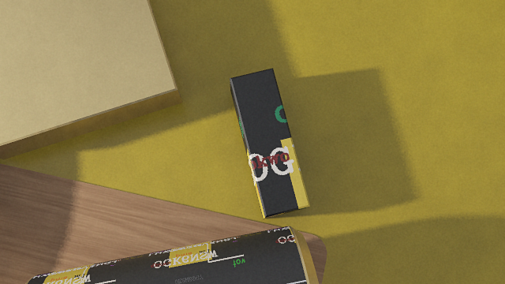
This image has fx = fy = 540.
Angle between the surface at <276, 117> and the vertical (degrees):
90
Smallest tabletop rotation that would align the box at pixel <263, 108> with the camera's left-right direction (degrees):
76
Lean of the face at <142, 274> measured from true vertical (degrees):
40
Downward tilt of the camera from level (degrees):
80
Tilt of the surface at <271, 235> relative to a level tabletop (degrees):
70
